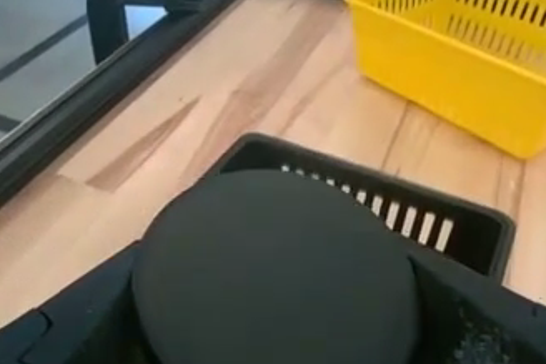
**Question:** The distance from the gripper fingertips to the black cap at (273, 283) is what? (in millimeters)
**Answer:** 27

